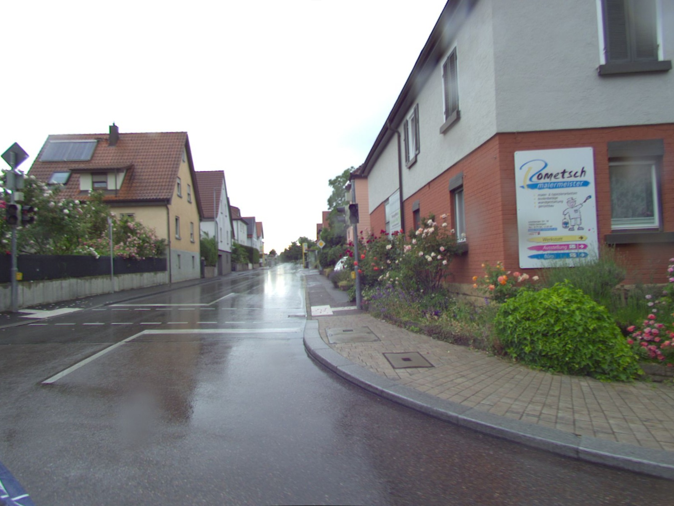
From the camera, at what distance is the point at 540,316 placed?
18.6 feet

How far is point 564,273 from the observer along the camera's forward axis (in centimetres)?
691

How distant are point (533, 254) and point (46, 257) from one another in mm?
14362

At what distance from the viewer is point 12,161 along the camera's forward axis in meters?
11.5

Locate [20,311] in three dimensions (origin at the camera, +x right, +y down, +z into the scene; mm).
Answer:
(-9222, 1647, 11837)

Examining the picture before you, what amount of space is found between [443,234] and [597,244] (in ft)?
9.67

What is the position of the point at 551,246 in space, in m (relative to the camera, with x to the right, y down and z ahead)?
(3.67, -0.12, 7.39)

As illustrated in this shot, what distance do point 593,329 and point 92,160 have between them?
3064 cm

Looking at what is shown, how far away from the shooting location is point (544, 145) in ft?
24.5

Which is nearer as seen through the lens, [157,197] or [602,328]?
[602,328]

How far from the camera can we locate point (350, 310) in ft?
40.2

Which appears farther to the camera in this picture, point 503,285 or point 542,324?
point 503,285

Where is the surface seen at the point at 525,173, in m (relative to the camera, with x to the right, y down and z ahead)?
(3.26, -1.33, 7.42)

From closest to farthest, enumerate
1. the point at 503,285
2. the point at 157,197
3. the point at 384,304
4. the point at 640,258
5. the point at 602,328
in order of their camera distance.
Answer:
1. the point at 602,328
2. the point at 503,285
3. the point at 640,258
4. the point at 384,304
5. the point at 157,197

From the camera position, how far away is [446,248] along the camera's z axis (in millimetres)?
9017

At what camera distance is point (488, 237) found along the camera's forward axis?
816 centimetres

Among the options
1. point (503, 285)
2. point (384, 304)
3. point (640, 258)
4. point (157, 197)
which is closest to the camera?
point (503, 285)

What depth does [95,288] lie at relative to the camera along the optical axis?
54.4ft

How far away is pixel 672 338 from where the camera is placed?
17.1 ft

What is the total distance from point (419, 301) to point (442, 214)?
89.0 inches

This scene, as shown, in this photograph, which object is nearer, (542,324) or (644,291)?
(542,324)

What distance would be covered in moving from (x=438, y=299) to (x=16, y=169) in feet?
45.9

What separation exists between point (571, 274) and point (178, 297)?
25726 mm
